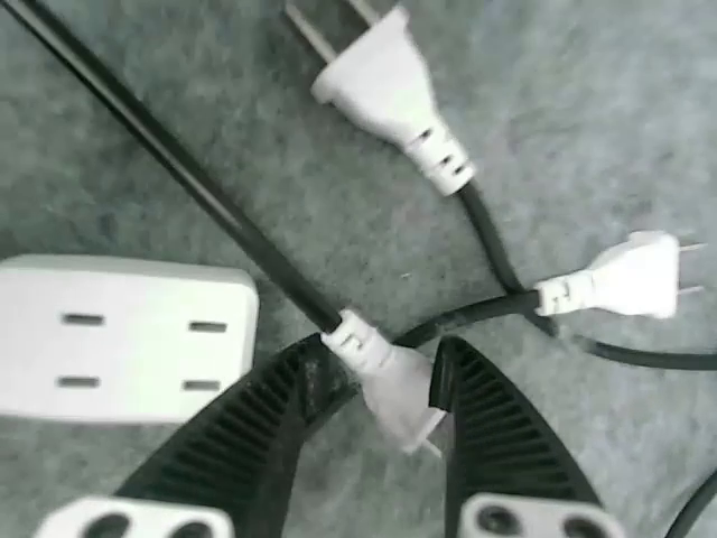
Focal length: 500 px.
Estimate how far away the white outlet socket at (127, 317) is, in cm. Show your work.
Physical size: about 3.7 cm
Edge pixels: (124, 422), (130, 259)
Apparent size = sqrt((130 - 124)^2 + (422 - 259)^2) = 163 px
Distance from the camera = focal length * physical size / apparent size = 500 * 3.7 / 163 = 11.3 cm
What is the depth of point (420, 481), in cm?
14.5
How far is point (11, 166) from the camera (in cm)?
10.0
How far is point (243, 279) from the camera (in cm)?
11.6
